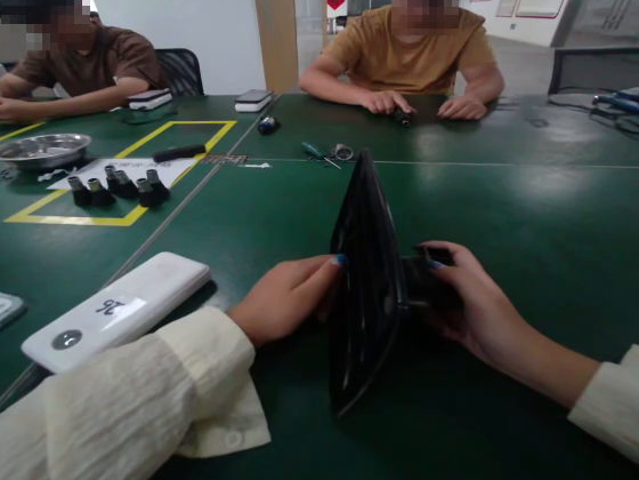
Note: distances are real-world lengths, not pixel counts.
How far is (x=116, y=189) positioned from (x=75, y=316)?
0.322 metres

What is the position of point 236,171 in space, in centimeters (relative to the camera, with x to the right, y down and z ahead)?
(-15.3, -16.7, 63.1)

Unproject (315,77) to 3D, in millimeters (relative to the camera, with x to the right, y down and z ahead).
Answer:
(-12, -663, 996)

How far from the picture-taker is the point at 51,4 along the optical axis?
836 millimetres

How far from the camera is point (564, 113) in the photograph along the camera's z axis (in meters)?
0.911

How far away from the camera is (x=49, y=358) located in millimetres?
293

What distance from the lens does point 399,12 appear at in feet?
3.168

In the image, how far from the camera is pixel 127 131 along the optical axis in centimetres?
84.2

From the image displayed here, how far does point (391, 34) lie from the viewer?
1.028 meters

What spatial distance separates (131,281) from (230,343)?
0.482ft

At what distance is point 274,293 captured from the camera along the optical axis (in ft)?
0.979

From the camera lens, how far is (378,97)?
0.851 metres

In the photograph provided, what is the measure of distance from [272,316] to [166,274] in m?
0.136

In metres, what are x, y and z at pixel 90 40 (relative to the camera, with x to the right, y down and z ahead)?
(-0.778, -0.884, 1.029)

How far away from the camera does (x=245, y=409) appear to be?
0.936ft

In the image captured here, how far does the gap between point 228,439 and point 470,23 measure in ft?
4.654
